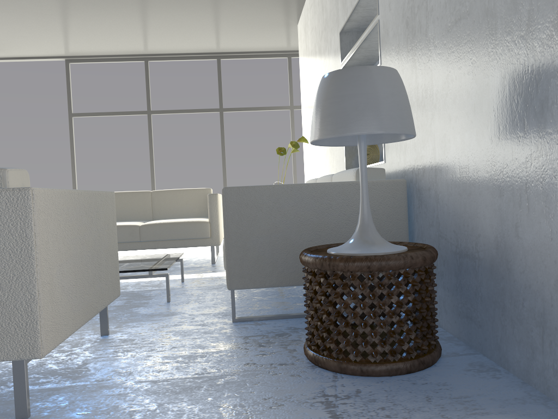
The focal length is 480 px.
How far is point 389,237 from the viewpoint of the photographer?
210cm

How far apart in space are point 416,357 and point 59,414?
3.29ft

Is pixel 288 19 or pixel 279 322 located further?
pixel 288 19

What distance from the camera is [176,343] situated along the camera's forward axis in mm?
1834

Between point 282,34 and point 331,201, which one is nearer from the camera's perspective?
point 331,201

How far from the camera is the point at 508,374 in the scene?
1384 mm

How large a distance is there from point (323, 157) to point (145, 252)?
90.3 inches

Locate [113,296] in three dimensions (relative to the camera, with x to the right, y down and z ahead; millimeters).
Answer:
(-652, 342, 1899)

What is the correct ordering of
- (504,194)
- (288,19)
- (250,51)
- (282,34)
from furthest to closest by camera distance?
(250,51) → (282,34) → (288,19) → (504,194)

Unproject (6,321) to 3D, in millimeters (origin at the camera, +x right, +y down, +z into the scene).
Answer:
(-686, 282, 1218)

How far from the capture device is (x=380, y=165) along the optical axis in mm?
2576

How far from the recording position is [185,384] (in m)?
1.42

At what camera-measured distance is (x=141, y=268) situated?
258 centimetres

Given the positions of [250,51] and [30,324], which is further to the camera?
[250,51]

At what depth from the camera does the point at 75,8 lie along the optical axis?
15.8ft

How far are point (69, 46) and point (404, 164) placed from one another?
5182 mm

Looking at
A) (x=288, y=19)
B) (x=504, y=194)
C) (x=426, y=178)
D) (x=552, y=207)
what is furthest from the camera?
(x=288, y=19)

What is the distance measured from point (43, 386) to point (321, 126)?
1.16 m

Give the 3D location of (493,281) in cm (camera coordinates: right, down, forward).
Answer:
(65, 22, 147)

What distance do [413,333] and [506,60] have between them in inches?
32.1

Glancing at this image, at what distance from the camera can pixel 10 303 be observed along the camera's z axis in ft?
3.99

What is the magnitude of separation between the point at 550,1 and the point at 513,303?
0.79 meters

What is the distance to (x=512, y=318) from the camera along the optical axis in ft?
4.50
